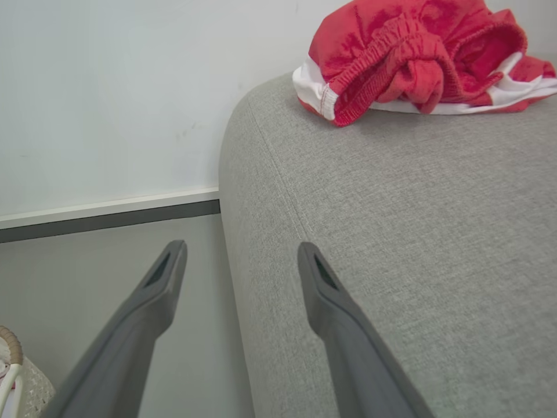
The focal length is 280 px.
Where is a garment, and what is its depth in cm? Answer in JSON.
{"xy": [410, 56], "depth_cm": 16.4}
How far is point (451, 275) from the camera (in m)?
0.129
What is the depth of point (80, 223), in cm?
61.6
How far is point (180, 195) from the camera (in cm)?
60.7
